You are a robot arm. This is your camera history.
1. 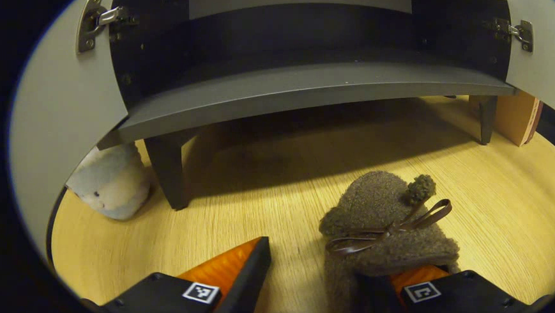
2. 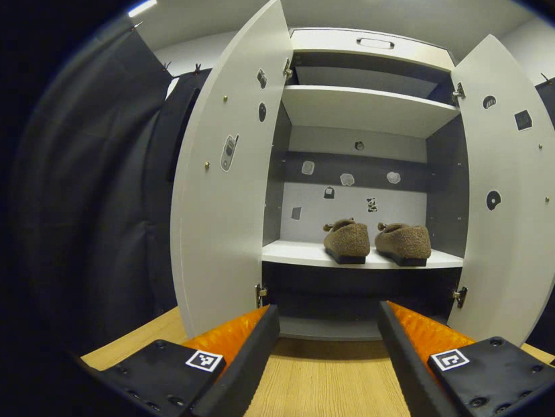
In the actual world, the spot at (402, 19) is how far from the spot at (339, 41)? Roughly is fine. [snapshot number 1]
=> About 182mm
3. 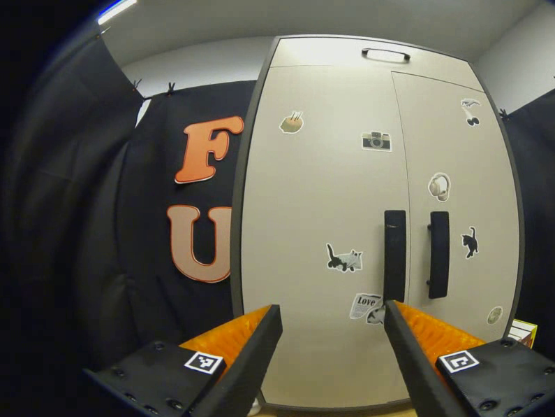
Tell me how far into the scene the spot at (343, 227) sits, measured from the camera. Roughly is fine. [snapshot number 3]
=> About 298mm
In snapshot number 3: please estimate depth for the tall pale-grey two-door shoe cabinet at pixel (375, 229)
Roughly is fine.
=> About 287mm
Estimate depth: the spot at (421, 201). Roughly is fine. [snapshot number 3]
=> About 277mm
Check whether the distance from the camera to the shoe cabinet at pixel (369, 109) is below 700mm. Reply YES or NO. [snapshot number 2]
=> YES
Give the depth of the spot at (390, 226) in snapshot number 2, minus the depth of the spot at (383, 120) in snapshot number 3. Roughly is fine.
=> 112mm
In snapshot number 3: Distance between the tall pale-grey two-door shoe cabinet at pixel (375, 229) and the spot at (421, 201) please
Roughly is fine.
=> About 87mm
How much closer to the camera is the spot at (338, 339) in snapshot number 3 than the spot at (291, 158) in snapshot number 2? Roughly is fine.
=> 448mm
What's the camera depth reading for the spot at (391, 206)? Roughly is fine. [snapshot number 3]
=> About 286mm
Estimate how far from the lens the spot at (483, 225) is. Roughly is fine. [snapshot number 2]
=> About 284mm
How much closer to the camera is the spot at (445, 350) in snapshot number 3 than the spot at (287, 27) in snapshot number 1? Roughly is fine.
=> 299mm
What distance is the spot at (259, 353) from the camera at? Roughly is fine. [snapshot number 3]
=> About 98mm
